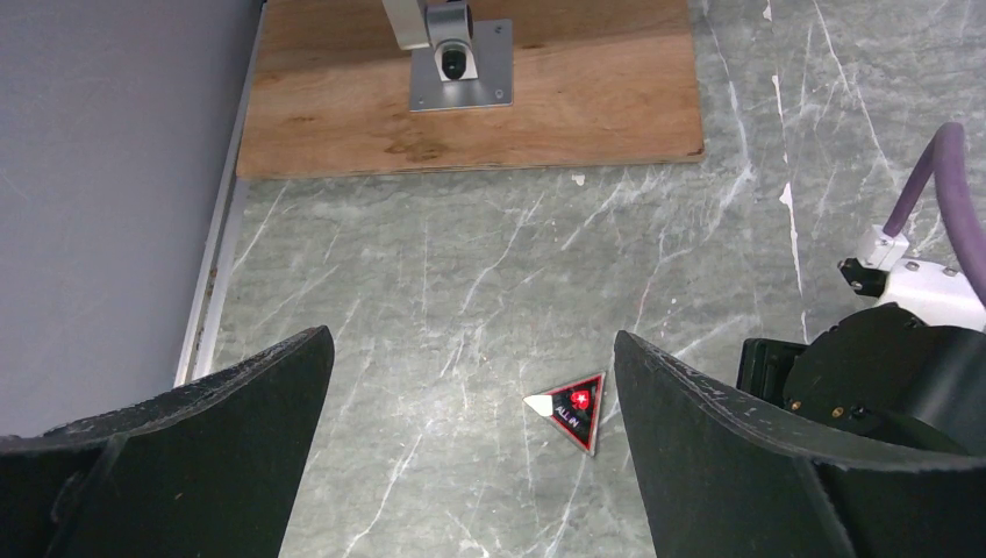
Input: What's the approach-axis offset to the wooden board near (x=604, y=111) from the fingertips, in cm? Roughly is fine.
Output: 33 cm.
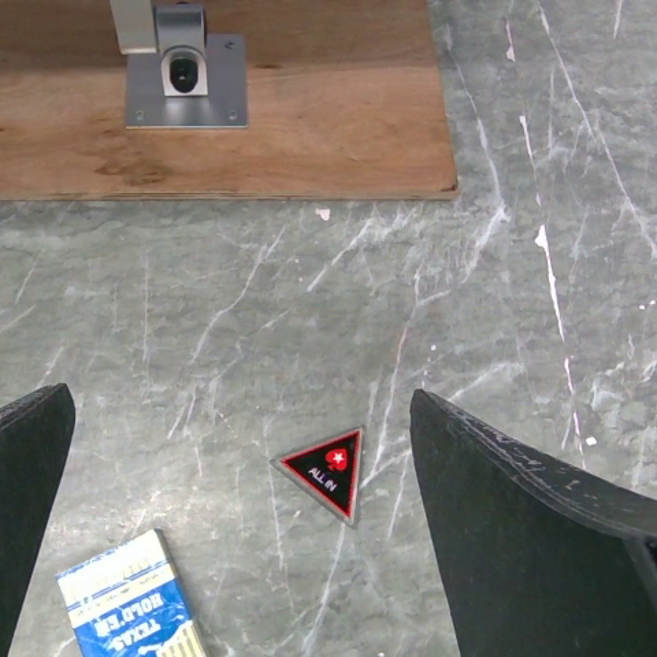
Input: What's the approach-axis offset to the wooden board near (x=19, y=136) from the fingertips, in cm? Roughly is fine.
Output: 34 cm.
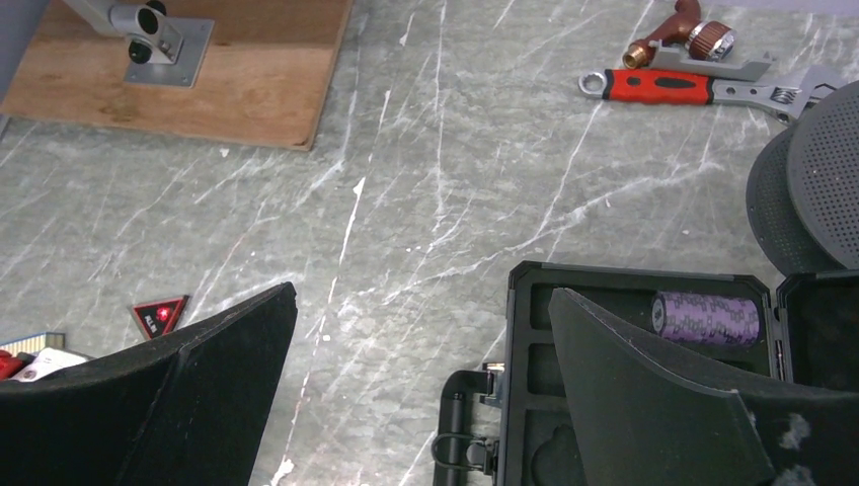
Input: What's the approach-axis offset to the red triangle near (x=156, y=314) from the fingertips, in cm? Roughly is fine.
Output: 16 cm.
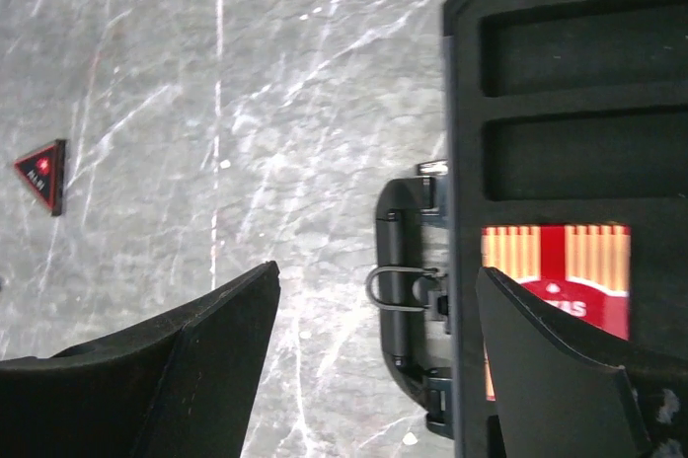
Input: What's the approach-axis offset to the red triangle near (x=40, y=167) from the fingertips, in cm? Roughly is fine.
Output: 19 cm.
